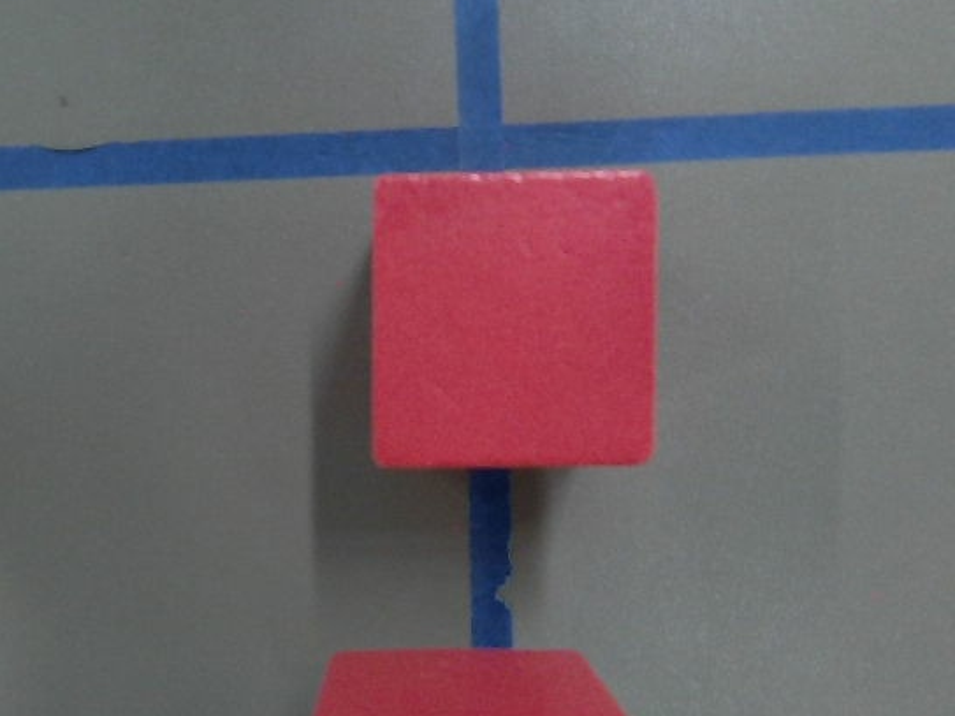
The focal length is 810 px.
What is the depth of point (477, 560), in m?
0.193
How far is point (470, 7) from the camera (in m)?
0.186
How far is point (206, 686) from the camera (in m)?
0.199
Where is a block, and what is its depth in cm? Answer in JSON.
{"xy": [516, 280], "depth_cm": 14.2}
